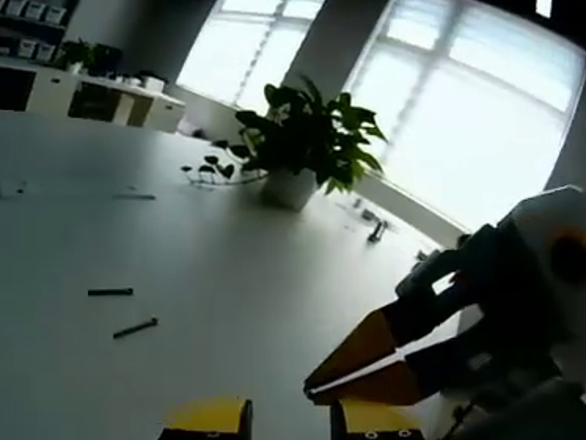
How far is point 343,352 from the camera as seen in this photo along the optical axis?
13.6cm

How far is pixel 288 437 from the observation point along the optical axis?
0.232 m

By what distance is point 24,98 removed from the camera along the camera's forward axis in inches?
82.73

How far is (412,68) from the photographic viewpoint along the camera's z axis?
2399 millimetres

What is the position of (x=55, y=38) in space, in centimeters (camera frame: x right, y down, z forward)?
(-334.3, -274.4, 336.7)

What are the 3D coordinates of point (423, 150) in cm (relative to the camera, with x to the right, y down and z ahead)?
(98.7, -54.8, 237.0)

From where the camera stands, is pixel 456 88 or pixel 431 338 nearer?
pixel 431 338

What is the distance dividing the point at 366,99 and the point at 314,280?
2.399 m

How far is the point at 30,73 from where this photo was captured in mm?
1982

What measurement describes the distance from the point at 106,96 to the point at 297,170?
3630 millimetres

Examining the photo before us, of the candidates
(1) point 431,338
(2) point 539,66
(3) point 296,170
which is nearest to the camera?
(1) point 431,338

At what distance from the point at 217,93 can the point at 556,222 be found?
12.558 feet

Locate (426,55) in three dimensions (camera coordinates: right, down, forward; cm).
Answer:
(107.6, -135.8, 232.8)

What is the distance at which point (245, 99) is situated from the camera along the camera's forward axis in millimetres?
3318

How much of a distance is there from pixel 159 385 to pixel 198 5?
15.913 ft

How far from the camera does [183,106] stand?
3101 millimetres

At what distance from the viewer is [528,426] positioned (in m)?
0.205

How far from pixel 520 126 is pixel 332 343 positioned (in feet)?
7.918

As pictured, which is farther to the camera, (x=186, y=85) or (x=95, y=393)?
(x=186, y=85)

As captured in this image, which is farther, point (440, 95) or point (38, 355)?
point (440, 95)

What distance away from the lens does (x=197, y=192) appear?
70.5 centimetres

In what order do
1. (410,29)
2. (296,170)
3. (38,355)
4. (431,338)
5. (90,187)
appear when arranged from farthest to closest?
(410,29) → (296,170) → (431,338) → (90,187) → (38,355)

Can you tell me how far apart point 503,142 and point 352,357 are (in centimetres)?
251.6
